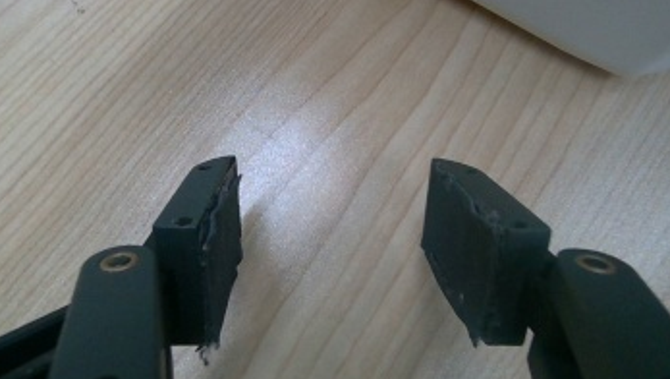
How much distance separates the camera from the box @ <574, 14>? Give it in mm. A rough figure will do. Just the number.

125

what depth is the spot at <51, 265> at
Give it in mm. A rough figure will do. Just the number.

111

From the camera's point of view, is the spot at <151, 213> or the spot at <510, 306> farther away?

spot at <151, 213>

Camera-to-spot at <495, 349> range? Give it in mm. A rough figure will do. Just the number.

115

What depth does the camera see the spot at <248, 80> at? Give it in mm. A rough figure will do. Just the number.

131

Need depth of the spot at <595, 302> from the camera. Give it in mm. A rough figure will do. Just the number.

63

What's the distance to the spot at <363, 198> from the camera position? Give it in mm. A rough figure will do. Just the number.

124

